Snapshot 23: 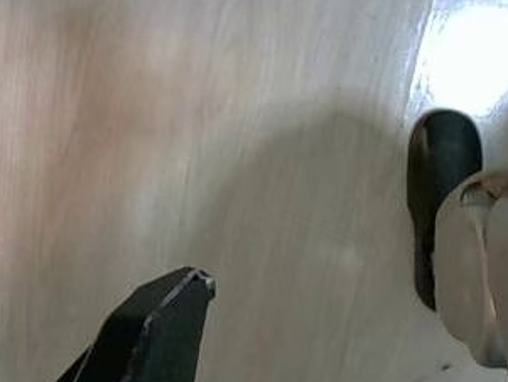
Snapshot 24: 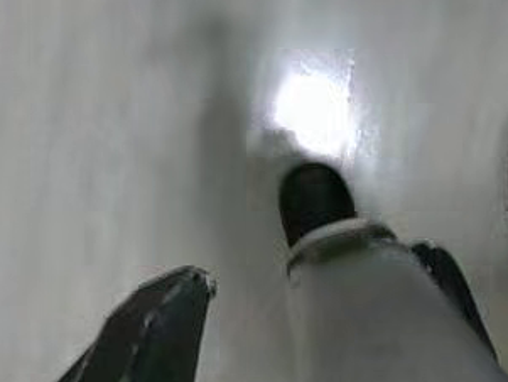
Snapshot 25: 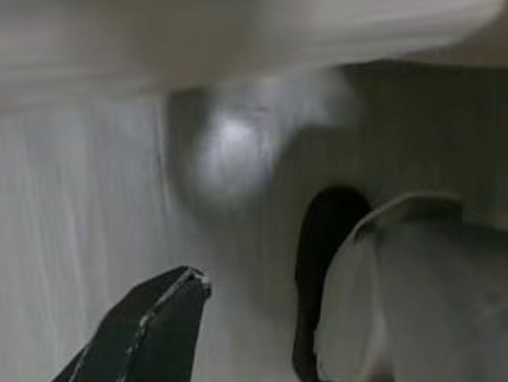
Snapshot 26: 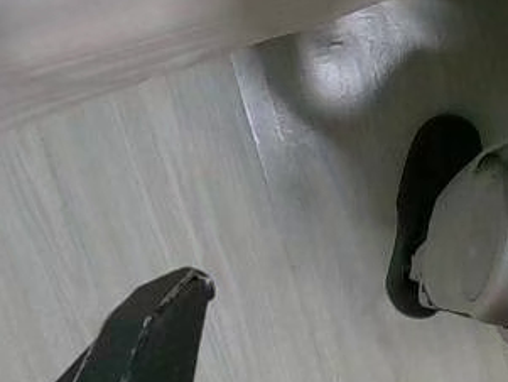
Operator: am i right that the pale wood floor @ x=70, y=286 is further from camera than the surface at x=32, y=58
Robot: yes
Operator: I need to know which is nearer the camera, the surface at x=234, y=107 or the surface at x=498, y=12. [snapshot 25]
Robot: the surface at x=498, y=12
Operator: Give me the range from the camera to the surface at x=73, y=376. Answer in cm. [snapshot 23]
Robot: 8.5 cm
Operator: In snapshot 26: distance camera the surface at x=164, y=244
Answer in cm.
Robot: 65.0 cm
